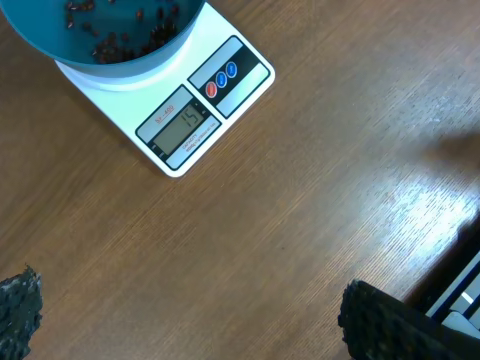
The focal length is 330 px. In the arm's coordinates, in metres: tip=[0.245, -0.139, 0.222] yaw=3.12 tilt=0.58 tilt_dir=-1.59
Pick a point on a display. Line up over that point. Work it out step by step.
Display: at (188, 120)
Spot straight below the gripper: (196, 242)
Error right in the picture ≈ -0.010 m
Error up in the picture ≈ 0.119 m
Picture right, in the arm's axes = (cos(yaw), sin(yaw)) = (cos(3.12), sin(3.12)) = (-1.000, 0.022)
Picture up, in the arm's axes = (-sin(yaw), cos(yaw)) = (-0.022, -1.000)
Move = error right × picture right + error up × picture up = -0.010 × (-1.000, 0.022) + 0.119 × (-0.022, -1.000) = (0.007, -0.119) m
New position = tip + move = (0.245, -0.139) + (0.007, -0.119) = (0.252, -0.258) m
Length of the move = √(0.007² + (-0.119)²) = 0.119 m
Already lined up (within 0.02 m)? 0.119 ≥ 0.02, so no
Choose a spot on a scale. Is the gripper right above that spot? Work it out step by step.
Scale: at (174, 105)
Spot straight below the gripper: (196, 242)
Error right in the picture ≈ -0.023 m
Error up in the picture ≈ 0.134 m
Picture right, in the arm's axes = (cos(yaw), sin(yaw)) = (cos(3.12), sin(3.12)) = (-1.000, 0.022)
Picture up, in the arm's axes = (-sin(yaw), cos(yaw)) = (-0.022, -1.000)
Move = error right × picture right + error up × picture up = -0.023 × (-1.000, 0.022) + 0.134 × (-0.022, -1.000) = (0.020, -0.135) m
New position = tip + move = (0.245, -0.139) + (0.020, -0.135) = (0.265, -0.274) m
Length of the move = √(0.020² + (-0.135)²) = 0.136 m
Lined up (within 0.02 m)? 0.136 ≥ 0.02, so no
